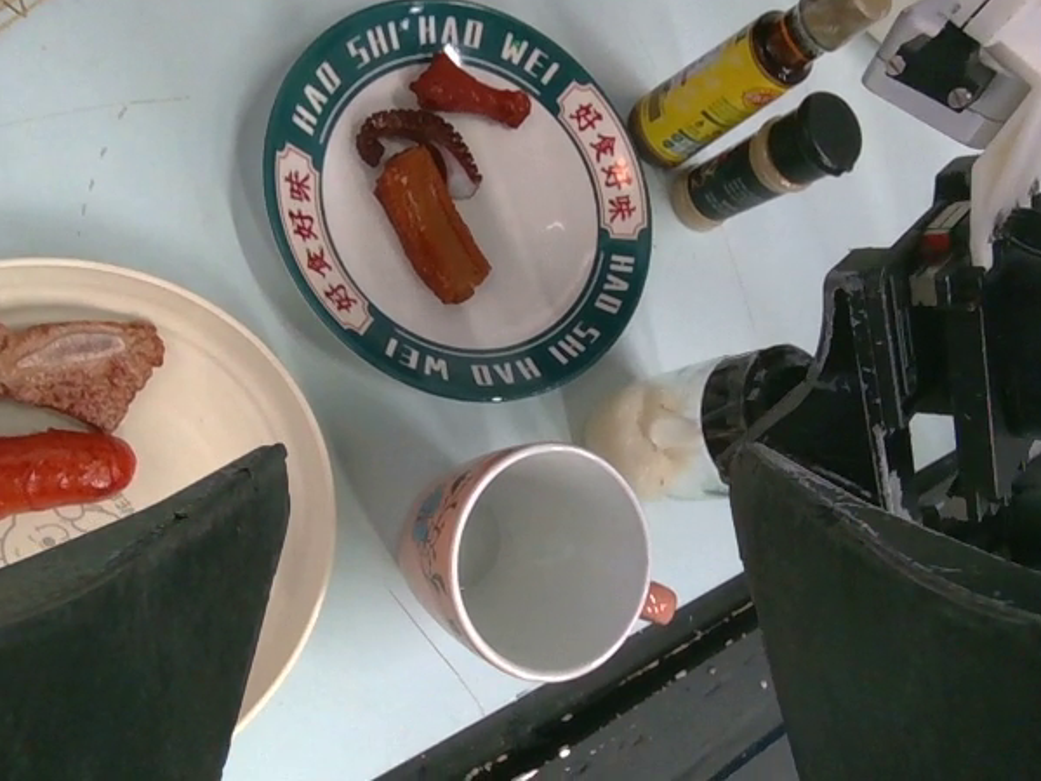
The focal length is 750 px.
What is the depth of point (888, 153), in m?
0.539
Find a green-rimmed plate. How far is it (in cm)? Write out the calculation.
Position in the image: (497, 347)
Edges: (321, 35), (594, 362)
Size in pixels = √((594 - 321)² + (362 - 35)²) = 426 px
True size ≈ 19.9 cm
Depth = focal length · true size / size in pixels = 750 · 19.9 / 426 = 35.0 cm
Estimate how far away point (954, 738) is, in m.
0.073
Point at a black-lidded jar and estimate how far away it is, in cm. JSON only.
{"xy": [805, 145], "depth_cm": 35.4}
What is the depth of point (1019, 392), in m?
0.220
